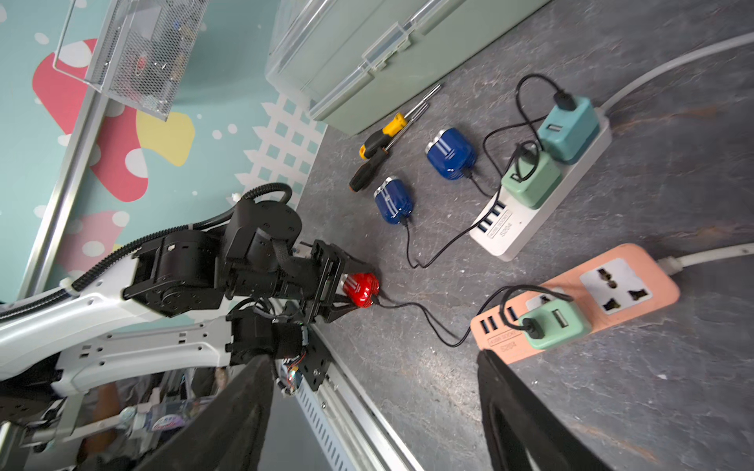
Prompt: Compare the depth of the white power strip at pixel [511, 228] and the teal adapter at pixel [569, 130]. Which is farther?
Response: the white power strip

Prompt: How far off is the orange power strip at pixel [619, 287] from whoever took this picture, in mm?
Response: approximately 215 mm

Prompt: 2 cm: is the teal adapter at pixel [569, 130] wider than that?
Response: yes

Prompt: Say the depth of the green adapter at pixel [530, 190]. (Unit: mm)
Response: approximately 243 mm

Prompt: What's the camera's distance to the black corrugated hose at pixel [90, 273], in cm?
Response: approximately 27.4 cm

